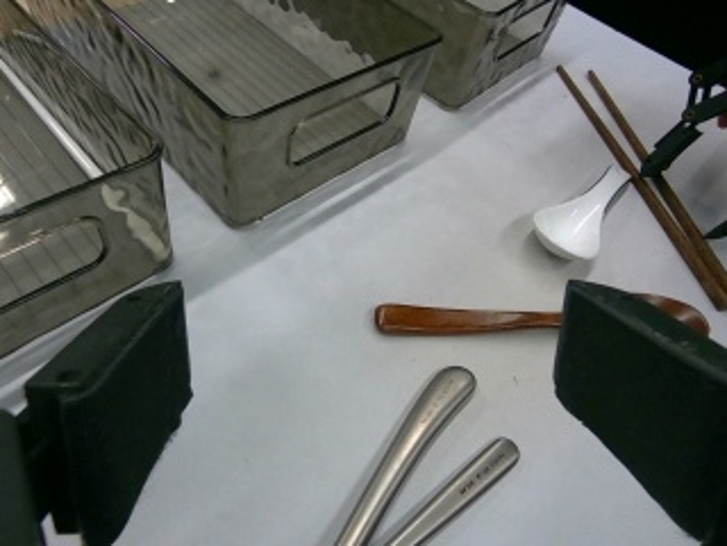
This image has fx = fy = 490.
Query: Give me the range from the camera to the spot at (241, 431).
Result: 8.4 inches.
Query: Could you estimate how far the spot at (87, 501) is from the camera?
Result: 2.5 inches.
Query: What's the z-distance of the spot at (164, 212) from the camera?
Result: 8.7 inches.
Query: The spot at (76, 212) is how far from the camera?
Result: 7.2 inches.
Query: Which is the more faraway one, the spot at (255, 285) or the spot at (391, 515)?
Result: The spot at (255, 285).
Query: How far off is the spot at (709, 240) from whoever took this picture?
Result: 13.8 inches.
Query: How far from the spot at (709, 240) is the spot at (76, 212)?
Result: 15.2 inches.
